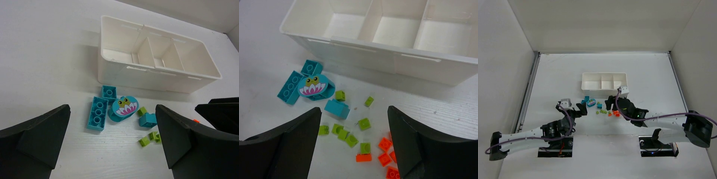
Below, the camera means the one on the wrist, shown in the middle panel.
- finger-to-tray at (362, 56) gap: 102 mm
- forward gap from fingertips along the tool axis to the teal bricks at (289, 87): 113 mm
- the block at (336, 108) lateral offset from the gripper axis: left: 30 mm
